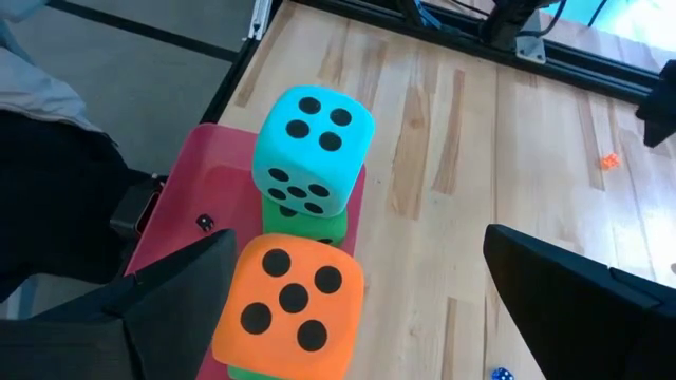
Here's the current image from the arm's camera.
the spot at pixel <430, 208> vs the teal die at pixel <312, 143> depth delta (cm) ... 17.6
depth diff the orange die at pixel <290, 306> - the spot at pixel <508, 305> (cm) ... 9.9
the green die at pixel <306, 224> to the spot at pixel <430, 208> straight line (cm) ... 18.6
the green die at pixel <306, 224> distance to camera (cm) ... 30.5
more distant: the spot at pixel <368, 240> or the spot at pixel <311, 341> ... spot at pixel <368, 240>
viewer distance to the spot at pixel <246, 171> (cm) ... 40.5
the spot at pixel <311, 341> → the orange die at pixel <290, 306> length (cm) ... 2.2
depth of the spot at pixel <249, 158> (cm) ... 39.5
